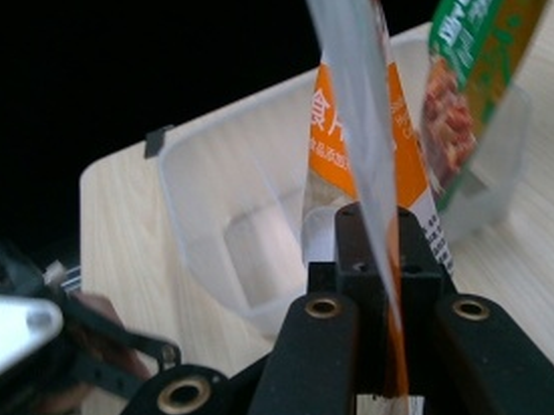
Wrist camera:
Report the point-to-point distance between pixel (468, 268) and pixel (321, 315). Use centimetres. Roughly 26.3 cm.
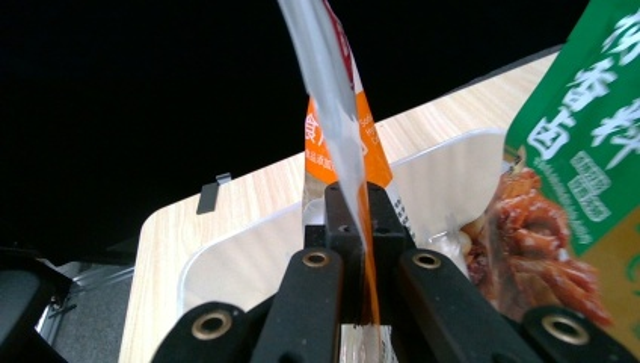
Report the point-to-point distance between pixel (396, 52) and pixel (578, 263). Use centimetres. Roughly 78.2 cm.
